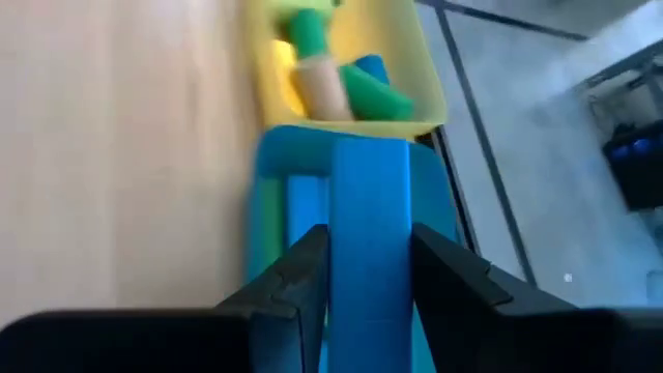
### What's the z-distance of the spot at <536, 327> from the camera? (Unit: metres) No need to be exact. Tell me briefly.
The spot at <536, 327> has a depth from the camera of 0.05 m.

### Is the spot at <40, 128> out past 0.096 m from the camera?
yep

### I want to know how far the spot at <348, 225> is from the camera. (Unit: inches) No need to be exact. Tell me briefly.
The distance from the camera to the spot at <348, 225> is 4 in.

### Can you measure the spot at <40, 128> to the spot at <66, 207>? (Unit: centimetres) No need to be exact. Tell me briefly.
The real-world distance between the spot at <40, 128> and the spot at <66, 207> is approximately 5 cm.

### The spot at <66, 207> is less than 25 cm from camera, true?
yep

